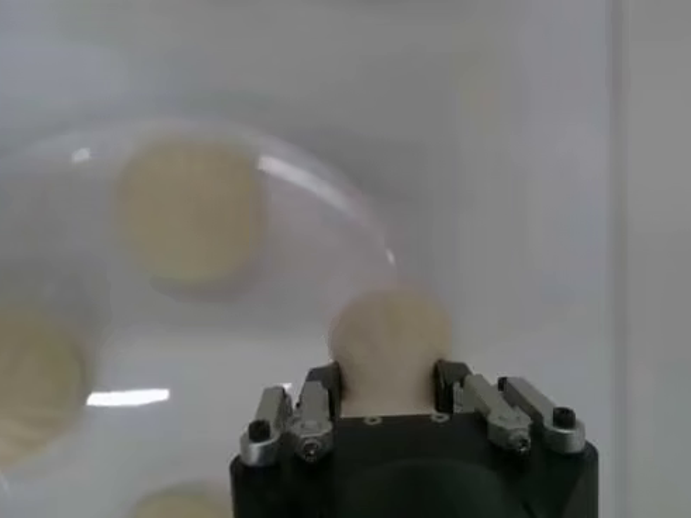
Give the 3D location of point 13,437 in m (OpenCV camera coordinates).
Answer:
(-0.180, 0.096, 0.255)

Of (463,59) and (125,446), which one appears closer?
(125,446)

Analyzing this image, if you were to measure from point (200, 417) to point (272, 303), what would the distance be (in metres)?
0.082

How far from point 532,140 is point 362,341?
0.791 feet

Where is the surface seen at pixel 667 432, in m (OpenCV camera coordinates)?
(0.278, 0.149, 0.381)

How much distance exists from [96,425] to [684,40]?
1.850ft

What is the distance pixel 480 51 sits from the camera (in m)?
0.359

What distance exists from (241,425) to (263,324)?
6.4cm

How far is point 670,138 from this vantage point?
0.401 metres

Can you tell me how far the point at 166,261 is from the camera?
11.16 inches

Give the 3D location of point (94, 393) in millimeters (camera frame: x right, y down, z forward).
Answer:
(-144, 78, 271)

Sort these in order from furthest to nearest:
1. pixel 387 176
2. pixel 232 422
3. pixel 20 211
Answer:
pixel 387 176 → pixel 232 422 → pixel 20 211

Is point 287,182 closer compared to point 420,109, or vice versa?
point 287,182

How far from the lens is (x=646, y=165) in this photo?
1.285 feet

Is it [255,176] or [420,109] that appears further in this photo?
[420,109]

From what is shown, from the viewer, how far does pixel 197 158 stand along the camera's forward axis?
0.943 feet

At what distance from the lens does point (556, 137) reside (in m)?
0.373

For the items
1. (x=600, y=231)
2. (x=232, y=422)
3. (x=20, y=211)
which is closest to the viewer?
(x=20, y=211)

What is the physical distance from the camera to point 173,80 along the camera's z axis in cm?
29.7

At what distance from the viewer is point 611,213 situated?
383mm

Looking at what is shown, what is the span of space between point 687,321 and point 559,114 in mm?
218

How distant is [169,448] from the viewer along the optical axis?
0.917 feet

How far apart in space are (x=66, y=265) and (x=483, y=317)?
0.276 meters
